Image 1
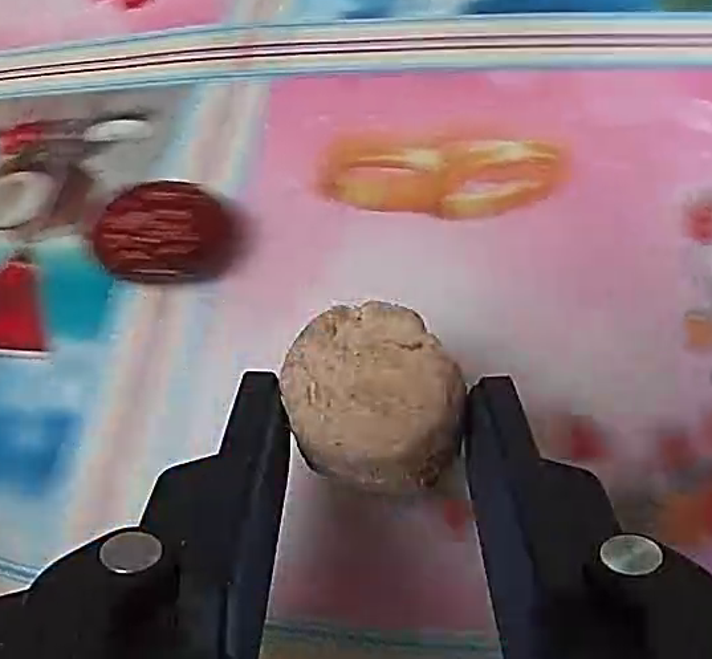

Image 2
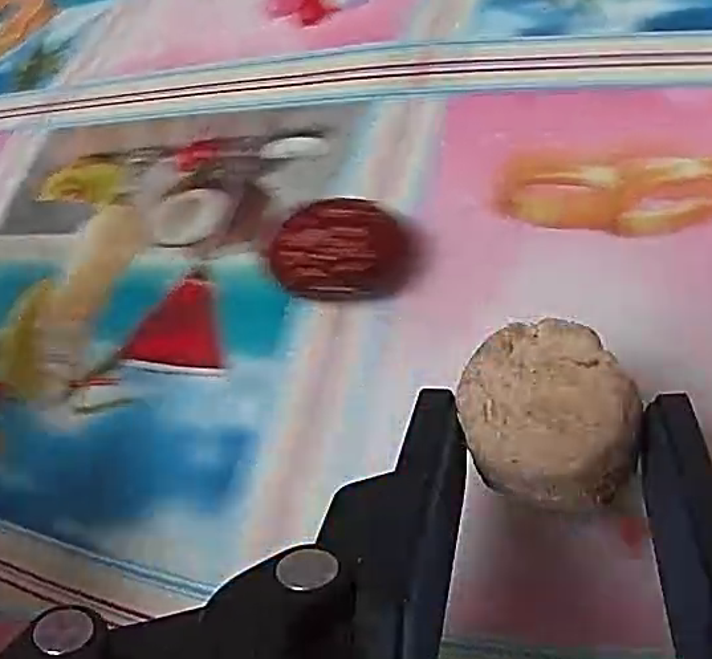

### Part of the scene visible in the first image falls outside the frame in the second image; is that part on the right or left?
Right.

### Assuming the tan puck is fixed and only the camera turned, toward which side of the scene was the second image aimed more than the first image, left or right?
Left.

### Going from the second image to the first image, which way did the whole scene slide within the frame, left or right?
Left.

